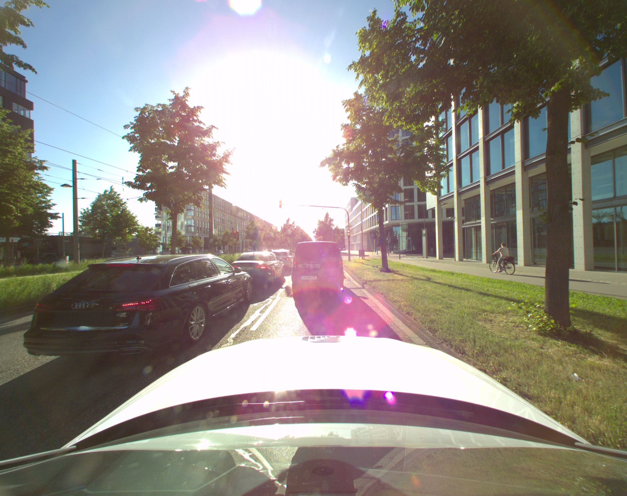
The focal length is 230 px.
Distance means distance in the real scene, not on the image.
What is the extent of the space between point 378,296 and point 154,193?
12385 mm

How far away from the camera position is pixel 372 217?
64992 mm

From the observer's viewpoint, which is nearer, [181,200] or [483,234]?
[181,200]

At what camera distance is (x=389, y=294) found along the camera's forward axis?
6.79 meters

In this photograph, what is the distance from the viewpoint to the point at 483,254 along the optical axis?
2079 cm

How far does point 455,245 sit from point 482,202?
17.7ft

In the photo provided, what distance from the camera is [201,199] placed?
632 inches

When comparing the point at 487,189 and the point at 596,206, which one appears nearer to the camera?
the point at 596,206

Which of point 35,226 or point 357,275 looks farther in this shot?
point 35,226

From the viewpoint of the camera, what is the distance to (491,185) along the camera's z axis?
2047cm

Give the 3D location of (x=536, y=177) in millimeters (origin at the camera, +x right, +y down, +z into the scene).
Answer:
(17056, -5330, 18320)

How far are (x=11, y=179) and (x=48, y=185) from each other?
1652 millimetres

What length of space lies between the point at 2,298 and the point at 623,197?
25327mm

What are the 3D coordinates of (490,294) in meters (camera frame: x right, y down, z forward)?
(4.98, 1.37, 6.76)

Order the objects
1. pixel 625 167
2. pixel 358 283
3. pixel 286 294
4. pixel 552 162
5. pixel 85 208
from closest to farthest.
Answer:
pixel 552 162
pixel 286 294
pixel 358 283
pixel 625 167
pixel 85 208

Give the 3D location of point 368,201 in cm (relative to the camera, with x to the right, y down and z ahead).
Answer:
(304, -271, 1419)

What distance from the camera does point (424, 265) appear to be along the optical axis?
20472 mm

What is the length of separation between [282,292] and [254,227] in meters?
65.2

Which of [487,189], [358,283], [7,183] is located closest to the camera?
[358,283]

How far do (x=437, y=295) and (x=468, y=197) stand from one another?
23.5m

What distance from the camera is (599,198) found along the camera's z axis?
1375 cm

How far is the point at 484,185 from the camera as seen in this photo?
20.5 m

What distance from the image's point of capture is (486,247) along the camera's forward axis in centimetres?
2050
